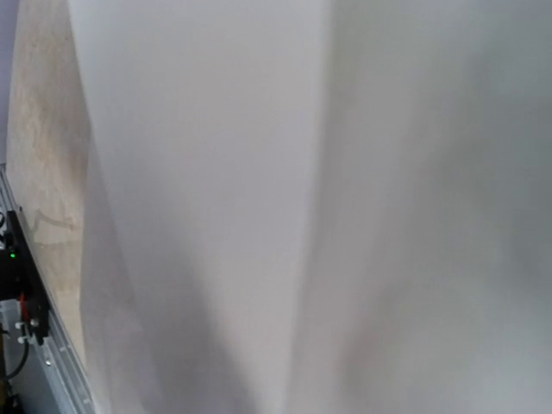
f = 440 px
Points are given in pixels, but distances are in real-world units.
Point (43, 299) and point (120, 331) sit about 21.1 centimeters from each other.
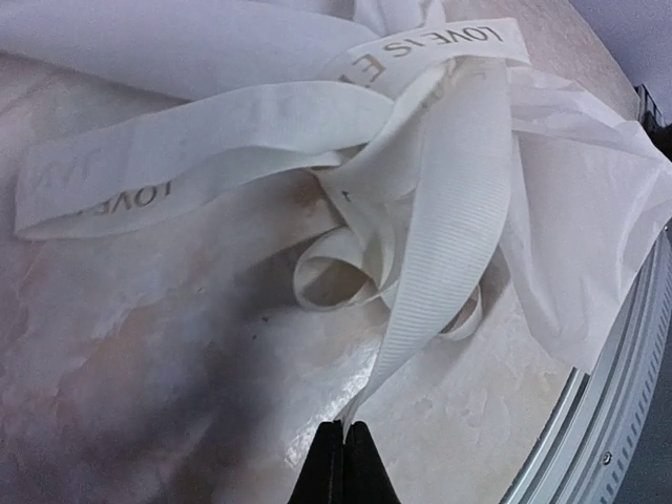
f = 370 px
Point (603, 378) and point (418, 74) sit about 23.9 centimeters from each other.
